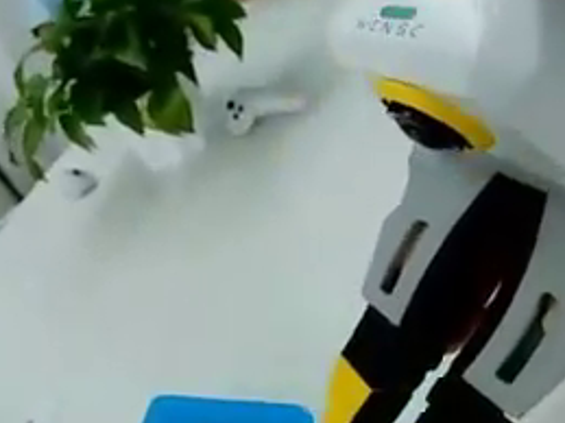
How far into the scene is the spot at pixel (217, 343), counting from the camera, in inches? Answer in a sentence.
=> Relative to the camera, the spot at pixel (217, 343) sits at a depth of 14.9 inches.
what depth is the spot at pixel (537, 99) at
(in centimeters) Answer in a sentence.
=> Measured from the camera, the spot at pixel (537, 99) is 6.4 centimeters away.
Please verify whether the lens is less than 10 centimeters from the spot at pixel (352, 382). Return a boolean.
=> false
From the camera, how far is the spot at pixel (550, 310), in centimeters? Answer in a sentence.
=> The z-distance from the camera to the spot at pixel (550, 310) is 10.3 centimeters.
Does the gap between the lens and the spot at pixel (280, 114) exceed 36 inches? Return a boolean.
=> false
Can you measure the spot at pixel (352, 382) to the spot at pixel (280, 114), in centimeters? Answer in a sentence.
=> The spot at pixel (280, 114) lies at a distance from the spot at pixel (352, 382) of about 55.1 centimeters.
